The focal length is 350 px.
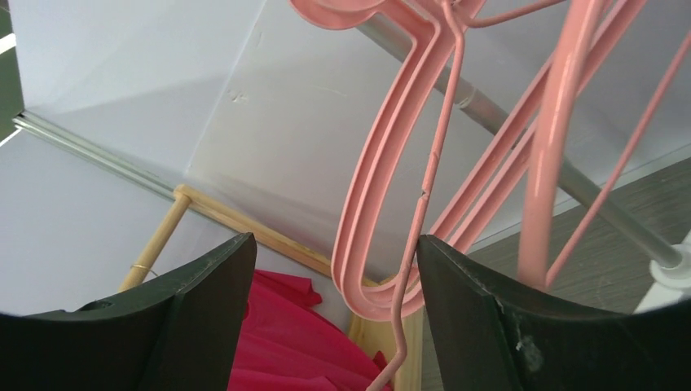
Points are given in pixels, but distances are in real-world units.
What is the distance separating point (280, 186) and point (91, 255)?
400 millimetres

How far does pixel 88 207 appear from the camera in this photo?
2.435 ft

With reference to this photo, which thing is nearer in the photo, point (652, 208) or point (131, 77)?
point (652, 208)

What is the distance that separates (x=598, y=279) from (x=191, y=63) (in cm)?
70.5

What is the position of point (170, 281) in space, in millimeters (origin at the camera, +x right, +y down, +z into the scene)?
(-44, 21, 91)

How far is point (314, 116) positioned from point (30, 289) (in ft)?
1.947

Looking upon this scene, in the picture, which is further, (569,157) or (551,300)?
(569,157)

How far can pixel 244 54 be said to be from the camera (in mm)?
545

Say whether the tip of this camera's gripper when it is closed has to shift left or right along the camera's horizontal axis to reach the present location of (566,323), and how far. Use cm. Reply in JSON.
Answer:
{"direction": "right", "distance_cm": 3.7}

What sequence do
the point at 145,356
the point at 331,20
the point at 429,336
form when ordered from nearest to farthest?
the point at 145,356 → the point at 331,20 → the point at 429,336

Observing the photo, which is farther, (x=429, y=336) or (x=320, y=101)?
(x=429, y=336)

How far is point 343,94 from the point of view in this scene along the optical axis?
0.561 metres

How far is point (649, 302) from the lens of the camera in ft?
1.370

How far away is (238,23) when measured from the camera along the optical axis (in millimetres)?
509

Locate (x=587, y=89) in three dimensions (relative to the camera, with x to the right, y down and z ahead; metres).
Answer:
(0.330, -0.148, 0.467)

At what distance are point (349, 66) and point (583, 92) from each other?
323 millimetres

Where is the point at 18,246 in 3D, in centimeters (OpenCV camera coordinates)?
(-59.6, 8.6, 64.3)

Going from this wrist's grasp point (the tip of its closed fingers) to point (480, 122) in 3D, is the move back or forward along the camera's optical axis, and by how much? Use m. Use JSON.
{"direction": "forward", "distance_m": 0.165}

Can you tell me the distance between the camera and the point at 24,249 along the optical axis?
0.646 meters

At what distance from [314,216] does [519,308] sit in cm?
74.8

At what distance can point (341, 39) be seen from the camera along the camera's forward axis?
0.495 metres

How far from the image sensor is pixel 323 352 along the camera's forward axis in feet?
2.236

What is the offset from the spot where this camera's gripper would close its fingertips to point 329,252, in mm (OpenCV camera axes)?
(-27, 119, 763)

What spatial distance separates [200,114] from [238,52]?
166 millimetres

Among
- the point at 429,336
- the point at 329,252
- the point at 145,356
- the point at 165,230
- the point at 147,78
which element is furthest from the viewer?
the point at 329,252

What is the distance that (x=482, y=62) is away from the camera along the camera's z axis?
47.3cm

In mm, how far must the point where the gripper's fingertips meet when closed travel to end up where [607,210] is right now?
344
